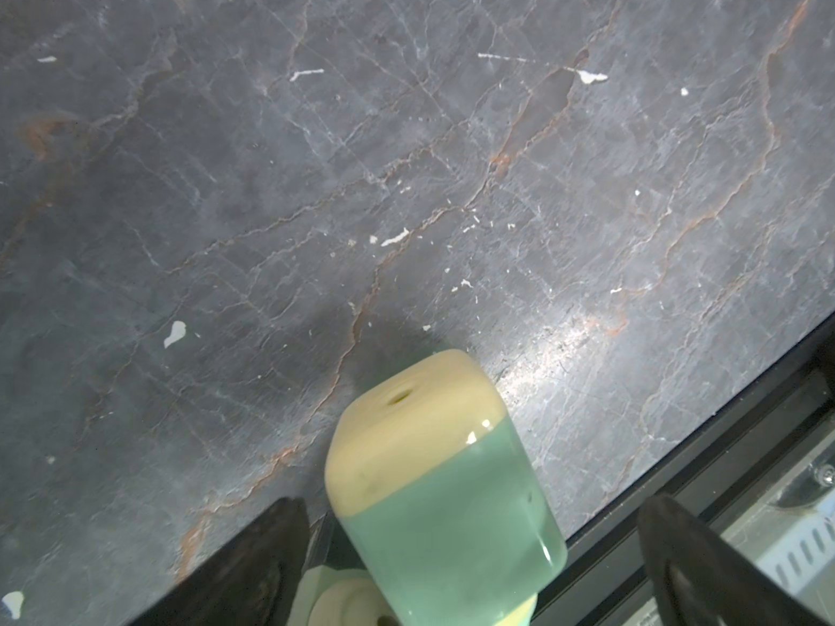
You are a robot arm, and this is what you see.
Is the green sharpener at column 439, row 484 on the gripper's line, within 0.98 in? Yes
